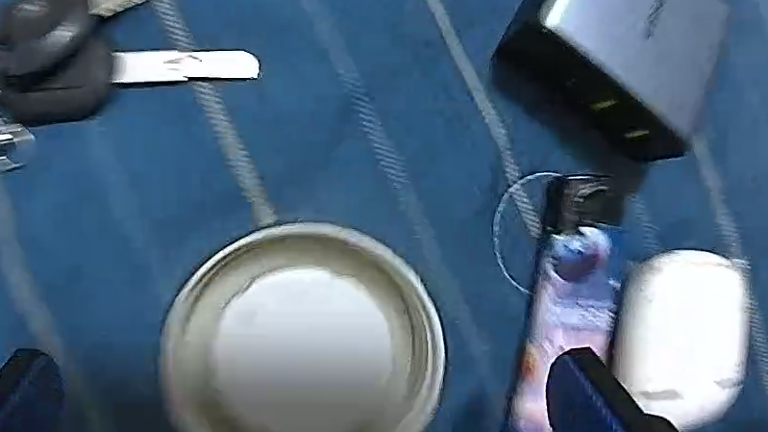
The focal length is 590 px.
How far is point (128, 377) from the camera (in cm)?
16.3
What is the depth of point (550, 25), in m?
0.148
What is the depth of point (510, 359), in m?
0.170
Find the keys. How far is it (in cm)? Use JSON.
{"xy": [62, 48], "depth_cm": 15.0}
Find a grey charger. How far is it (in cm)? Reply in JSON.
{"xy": [616, 26], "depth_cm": 14.8}
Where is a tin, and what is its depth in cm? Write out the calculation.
Location: (304, 358)
Edges: (160, 360), (446, 360)
Apparent size = 446 - 160 = 286 px
True size ≈ 7.6 cm
Depth = focal length × true size / apparent size = 590 × 7.6 / 286 = 15.7 cm
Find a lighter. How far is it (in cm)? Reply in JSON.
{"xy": [568, 295], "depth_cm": 16.2}
